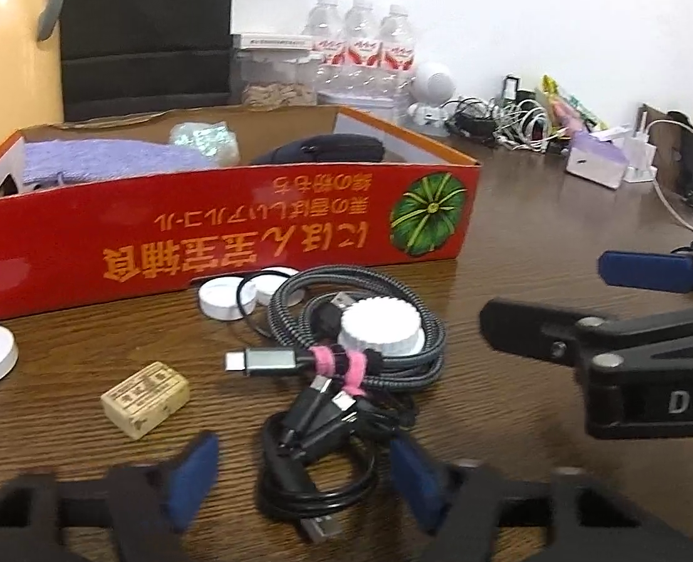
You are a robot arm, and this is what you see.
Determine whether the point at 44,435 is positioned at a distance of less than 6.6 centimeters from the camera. nope
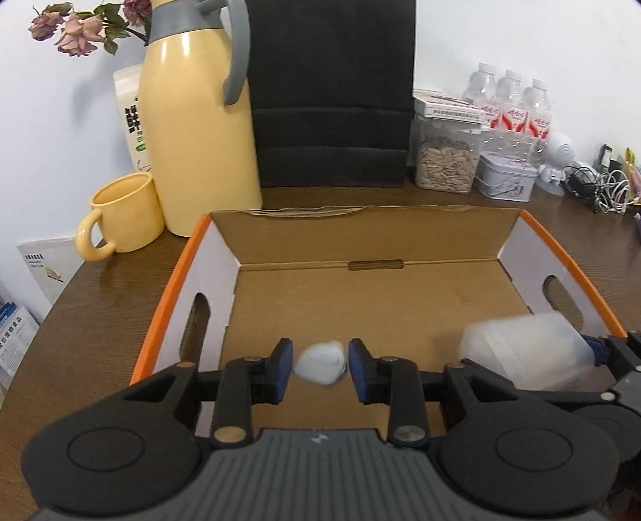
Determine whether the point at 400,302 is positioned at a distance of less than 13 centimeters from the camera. nope
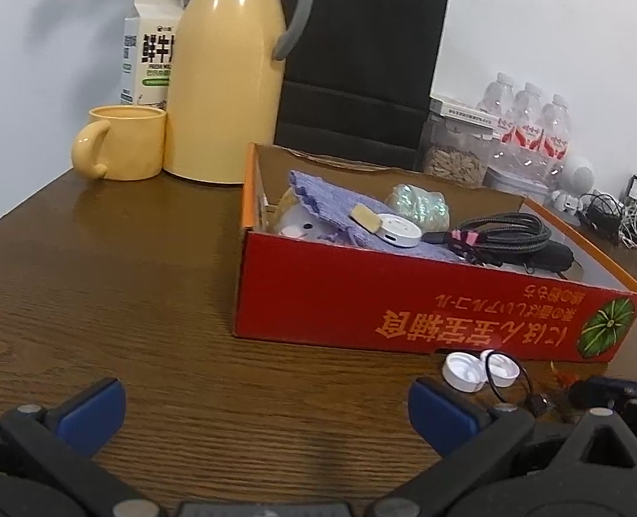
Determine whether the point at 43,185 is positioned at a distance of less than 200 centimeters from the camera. yep
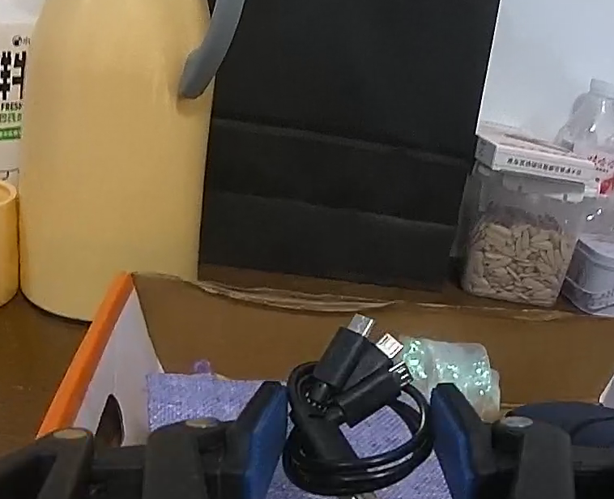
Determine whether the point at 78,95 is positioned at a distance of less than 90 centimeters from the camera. yep
